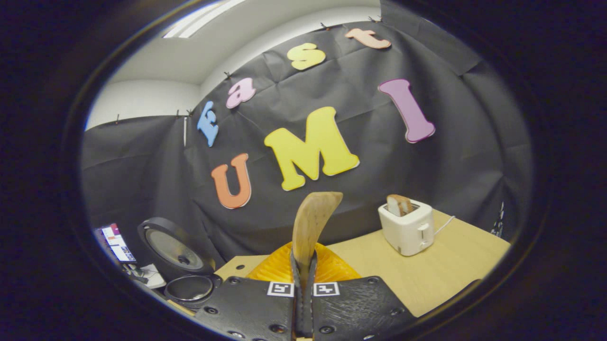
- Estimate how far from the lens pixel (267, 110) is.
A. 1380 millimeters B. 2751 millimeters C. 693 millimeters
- C
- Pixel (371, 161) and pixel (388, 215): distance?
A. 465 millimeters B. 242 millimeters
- B
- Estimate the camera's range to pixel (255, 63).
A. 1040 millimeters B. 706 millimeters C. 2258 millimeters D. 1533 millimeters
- B
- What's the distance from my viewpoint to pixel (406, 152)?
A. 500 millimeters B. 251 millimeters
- A
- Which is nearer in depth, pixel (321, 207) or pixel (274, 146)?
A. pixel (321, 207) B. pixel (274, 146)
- A
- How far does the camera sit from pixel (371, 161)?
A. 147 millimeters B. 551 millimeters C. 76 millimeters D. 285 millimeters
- B
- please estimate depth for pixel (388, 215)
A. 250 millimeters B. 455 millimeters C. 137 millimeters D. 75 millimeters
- B
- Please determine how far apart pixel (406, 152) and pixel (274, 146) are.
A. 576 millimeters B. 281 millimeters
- A
